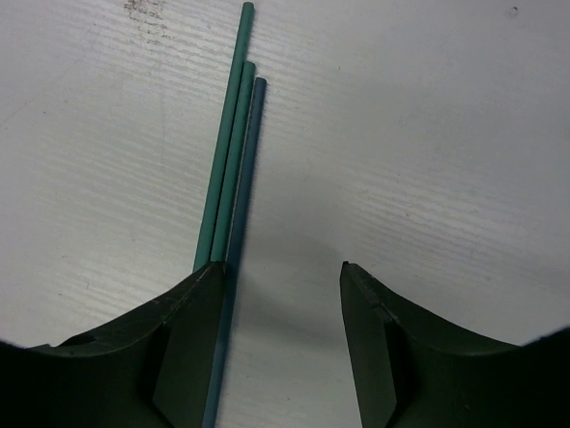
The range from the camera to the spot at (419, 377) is 0.061 metres.
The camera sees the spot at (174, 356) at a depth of 0.085 metres.
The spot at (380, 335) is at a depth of 0.086 metres.
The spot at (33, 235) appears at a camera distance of 0.154 metres.
